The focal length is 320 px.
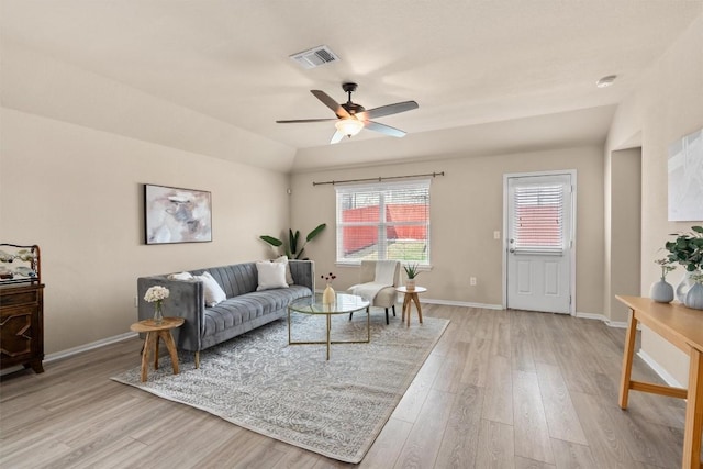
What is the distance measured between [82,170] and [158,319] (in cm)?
194

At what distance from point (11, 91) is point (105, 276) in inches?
75.6

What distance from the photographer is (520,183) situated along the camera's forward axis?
4.96 m

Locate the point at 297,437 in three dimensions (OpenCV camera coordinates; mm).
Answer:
(-330, 1235, 1968)

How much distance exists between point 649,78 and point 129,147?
5522mm

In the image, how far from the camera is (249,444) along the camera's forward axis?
193 centimetres

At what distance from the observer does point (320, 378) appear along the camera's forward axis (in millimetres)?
2725

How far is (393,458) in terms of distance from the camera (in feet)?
5.90

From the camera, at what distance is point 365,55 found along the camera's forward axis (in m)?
2.68

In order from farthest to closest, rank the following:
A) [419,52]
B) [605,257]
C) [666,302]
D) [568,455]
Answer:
1. [605,257]
2. [419,52]
3. [666,302]
4. [568,455]

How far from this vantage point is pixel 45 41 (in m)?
2.46

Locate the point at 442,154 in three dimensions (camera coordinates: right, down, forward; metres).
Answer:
(1.48, -1.31, 5.28)

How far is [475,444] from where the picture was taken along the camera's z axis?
1.91 meters

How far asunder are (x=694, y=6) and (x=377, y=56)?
2.10m

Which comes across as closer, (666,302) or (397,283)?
(666,302)

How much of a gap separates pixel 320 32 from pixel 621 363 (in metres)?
3.89

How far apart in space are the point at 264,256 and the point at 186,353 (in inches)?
113

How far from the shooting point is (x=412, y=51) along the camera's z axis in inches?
103

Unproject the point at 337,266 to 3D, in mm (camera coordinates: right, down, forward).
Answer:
(-269, 624, 6344)

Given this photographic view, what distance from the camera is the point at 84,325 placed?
3.47m

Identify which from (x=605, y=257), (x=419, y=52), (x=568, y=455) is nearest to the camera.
(x=568, y=455)

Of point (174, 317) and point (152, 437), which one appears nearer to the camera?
point (152, 437)

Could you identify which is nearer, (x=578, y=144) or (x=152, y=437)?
(x=152, y=437)
